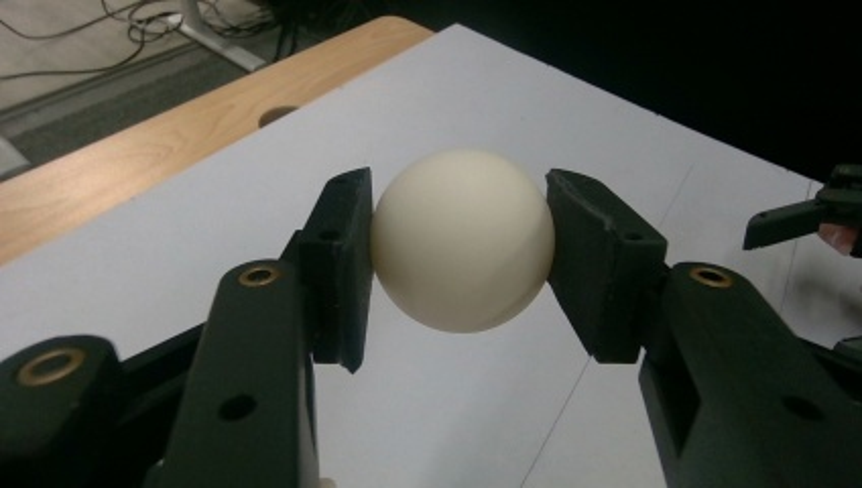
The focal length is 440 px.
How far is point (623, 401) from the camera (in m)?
0.246
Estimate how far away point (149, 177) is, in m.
0.343
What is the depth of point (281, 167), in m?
0.332
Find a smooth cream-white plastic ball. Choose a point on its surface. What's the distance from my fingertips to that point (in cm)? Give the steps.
Where the fingertips would meet: pixel (449, 224), depth ≈ 10.8 cm
Smooth cream-white plastic ball: pixel (462, 224), depth ≈ 9.7 cm
Forward = object depth - fingertip depth = 9.7 - 10.8 = -1.1 cm
Right of the fingertips ≈ 0.2 cm
Down from the fingertips ≈ 0.0 cm
Straight-line distance = √(forward² + right² + down²) = √((-1.1)² + 0.2² + 0.0²) = 1.1 cm
